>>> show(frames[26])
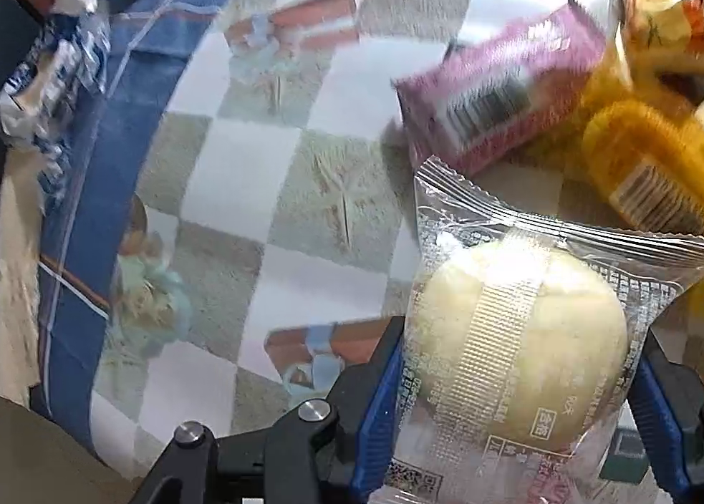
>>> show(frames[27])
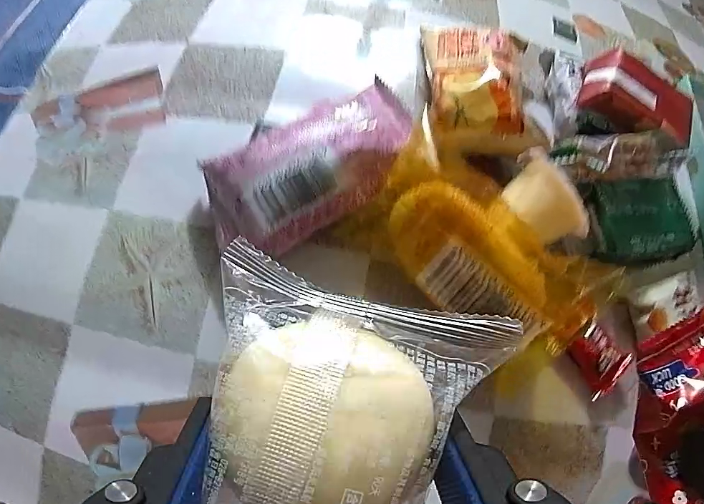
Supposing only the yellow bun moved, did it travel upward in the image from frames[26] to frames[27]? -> no
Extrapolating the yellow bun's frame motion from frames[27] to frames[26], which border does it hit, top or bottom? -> top
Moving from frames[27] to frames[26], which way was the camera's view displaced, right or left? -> left
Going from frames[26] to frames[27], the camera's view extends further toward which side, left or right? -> right
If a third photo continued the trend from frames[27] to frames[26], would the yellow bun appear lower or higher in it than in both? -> higher
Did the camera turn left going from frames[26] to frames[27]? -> no
